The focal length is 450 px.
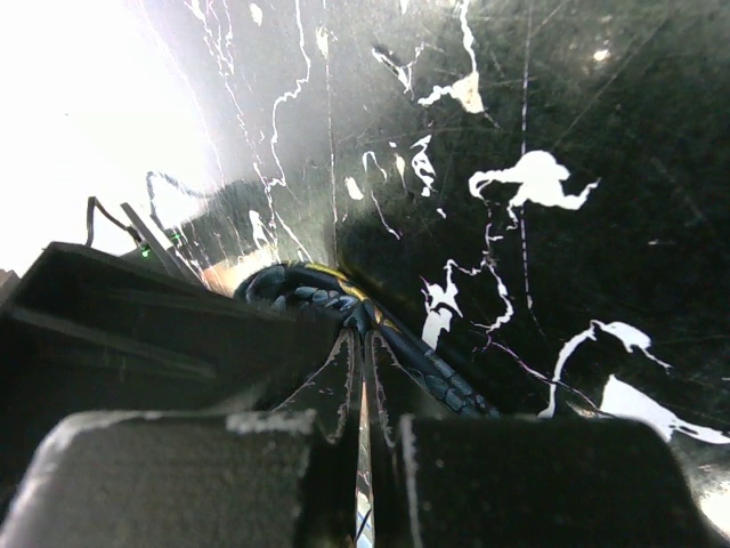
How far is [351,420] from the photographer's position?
7.7 centimetres

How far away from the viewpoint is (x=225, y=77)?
0.466ft

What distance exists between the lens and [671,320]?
6.6 centimetres

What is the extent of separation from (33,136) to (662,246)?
31.87 inches

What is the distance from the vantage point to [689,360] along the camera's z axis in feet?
0.22

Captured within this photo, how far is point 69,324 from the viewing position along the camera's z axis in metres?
0.11

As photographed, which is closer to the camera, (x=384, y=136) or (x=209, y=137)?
(x=384, y=136)

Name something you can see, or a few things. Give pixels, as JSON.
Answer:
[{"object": "tie", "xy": [424, 368]}]

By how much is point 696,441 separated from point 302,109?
4.33 inches

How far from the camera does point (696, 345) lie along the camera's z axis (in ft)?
0.21

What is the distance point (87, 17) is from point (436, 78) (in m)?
0.26

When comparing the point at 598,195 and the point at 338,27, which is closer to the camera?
the point at 598,195

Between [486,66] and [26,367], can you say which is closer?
[486,66]

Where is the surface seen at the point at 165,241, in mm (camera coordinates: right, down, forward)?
(-214, -39, 468)

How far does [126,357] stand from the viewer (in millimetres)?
111

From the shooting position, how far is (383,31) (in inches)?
3.16

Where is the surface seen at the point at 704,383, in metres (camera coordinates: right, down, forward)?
(0.051, 0.016, 0.067)

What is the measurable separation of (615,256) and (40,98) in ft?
2.56
